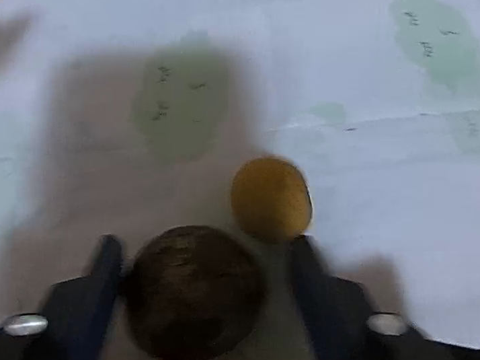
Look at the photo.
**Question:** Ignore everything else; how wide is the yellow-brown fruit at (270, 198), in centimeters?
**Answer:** Approximately 2.4 cm.

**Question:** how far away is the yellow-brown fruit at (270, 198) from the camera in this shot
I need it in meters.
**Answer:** Around 0.119 m.

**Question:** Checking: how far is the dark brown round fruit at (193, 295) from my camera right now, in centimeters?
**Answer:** Somewhere near 10.2 cm.

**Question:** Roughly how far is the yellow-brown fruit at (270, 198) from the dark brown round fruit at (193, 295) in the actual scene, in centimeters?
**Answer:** Best guess: 3.6 cm.

